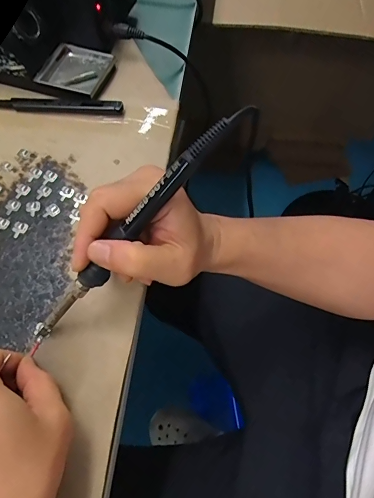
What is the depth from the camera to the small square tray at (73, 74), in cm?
41.0
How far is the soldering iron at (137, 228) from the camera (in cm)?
24.8
